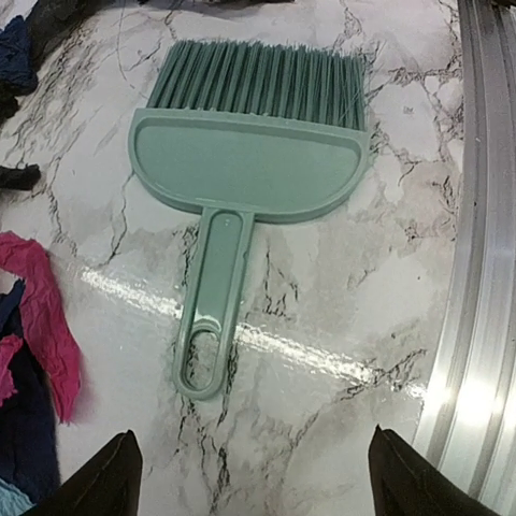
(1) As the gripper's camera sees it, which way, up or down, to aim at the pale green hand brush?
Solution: up
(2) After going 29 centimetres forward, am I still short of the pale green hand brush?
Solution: no
